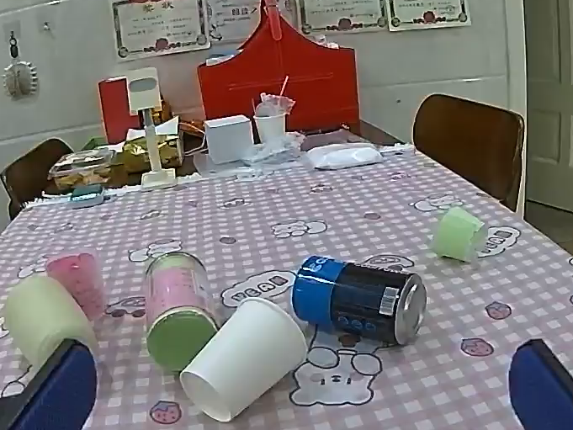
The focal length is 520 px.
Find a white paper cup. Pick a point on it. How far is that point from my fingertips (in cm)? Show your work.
Where the fingertips would meet: at (305, 341), depth ≈ 12.9 cm
White paper cup: at (258, 347), depth ≈ 38.5 cm
Forward = object depth - fingertip depth = 38.5 - 12.9 = 25.6 cm
Right of the fingertips ≈ -3.3 cm
Down from the fingertips ≈ 7.8 cm
Total distance = √(forward² + right² + down²) = √(25.6² + (-3.3)² + 7.8²) = 27.0 cm
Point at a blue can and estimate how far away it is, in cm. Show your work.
Pixel: (366, 302)
Edge pixels: (292, 287), (423, 313)
Apparent span = √((423 - 292)² + (313 - 287)²) = 134 px
Actual span ≈ 12.1 cm
Depth = focal length · actual span / apparent span = 520 · 12.1 / 134 = 47.0 cm
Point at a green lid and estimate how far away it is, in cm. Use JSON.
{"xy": [178, 332], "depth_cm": 42.5}
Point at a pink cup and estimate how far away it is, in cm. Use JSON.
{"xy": [76, 272], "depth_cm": 51.5}
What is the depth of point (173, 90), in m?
1.47
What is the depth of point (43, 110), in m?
1.41
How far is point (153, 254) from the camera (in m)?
0.69
